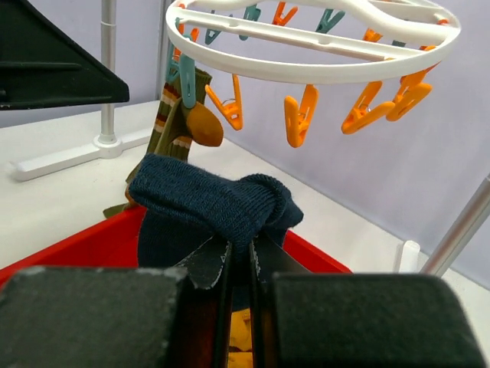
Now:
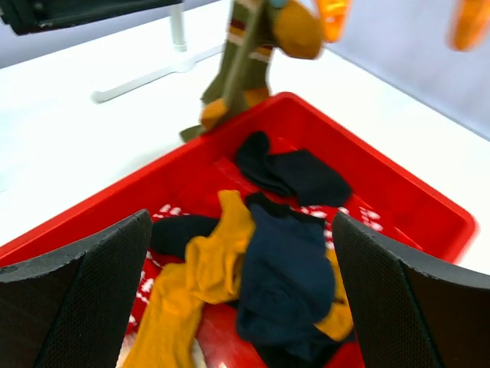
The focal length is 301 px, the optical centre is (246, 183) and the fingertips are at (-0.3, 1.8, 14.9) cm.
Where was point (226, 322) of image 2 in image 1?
out of view
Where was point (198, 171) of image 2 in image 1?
[121, 243]
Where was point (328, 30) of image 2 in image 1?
[232, 123]
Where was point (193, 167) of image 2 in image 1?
[116, 239]
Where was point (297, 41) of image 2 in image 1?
[203, 132]
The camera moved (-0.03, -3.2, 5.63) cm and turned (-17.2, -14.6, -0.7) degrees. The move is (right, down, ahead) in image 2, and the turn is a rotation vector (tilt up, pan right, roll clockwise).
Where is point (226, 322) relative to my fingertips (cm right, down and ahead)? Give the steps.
In image 1: out of view, so can't triangulate
Estimated depth: about 29.9 cm
Right of the camera = (x - centre x) * depth / focal length = (226 - 246) * 29.9 / 301 = -2.0 cm
Down from the camera = (y - centre y) * depth / focal length = (322 - 183) * 29.9 / 301 = 13.8 cm
From the fingertips = (right, down, depth) - fingertips = (-2.0, 13.8, 29.9) - (-0.3, 1.8, 14.9) = (-1.7, 12.0, 15.0) cm
If I closed now, would that point be between the fingertips? no
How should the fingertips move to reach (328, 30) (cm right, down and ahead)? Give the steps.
In image 1: (232, 123)
Lens distortion: too large to triangulate
Estimated depth: about 19.9 cm
Right of the camera = (x - centre x) * depth / focal length = (328 - 246) * 19.9 / 301 = 5.4 cm
Down from the camera = (y - centre y) * depth / focal length = (30 - 183) * 19.9 / 301 = -10.1 cm
From the fingertips = (right, down, depth) - fingertips = (5.4, -10.1, 19.9) - (-0.3, 1.8, 14.9) = (5.7, -11.9, 5.0) cm
If I closed now, would that point be between the fingertips? no
